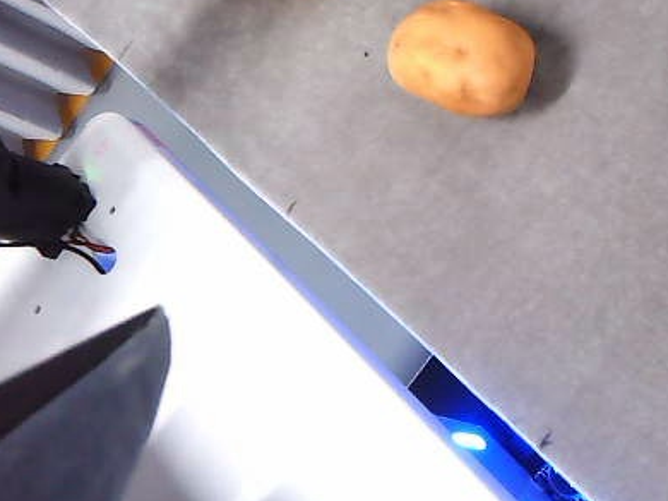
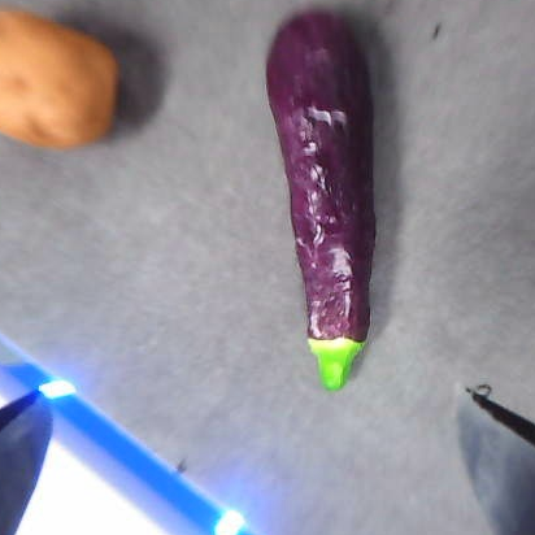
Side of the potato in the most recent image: left.
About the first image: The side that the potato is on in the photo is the right.
